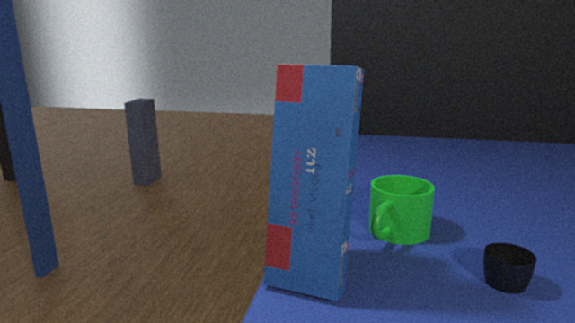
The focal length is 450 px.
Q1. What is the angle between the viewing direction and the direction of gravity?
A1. approximately 73°

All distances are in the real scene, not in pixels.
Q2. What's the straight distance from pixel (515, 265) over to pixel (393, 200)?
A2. approximately 15 centimetres

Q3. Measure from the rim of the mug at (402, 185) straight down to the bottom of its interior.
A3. approximately 6 centimetres

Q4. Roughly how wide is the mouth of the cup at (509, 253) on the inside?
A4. approximately 5 centimetres

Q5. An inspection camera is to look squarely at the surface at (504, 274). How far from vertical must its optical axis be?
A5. approximately 85°

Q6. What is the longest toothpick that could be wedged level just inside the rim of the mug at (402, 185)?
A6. approximately 7 centimetres

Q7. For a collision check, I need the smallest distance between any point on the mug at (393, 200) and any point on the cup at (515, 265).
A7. approximately 8 centimetres

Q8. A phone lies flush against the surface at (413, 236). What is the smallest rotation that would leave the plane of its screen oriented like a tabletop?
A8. approximately 89°

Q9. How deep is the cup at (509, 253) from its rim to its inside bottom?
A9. approximately 3 centimetres

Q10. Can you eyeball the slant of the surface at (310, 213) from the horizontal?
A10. approximately 79°

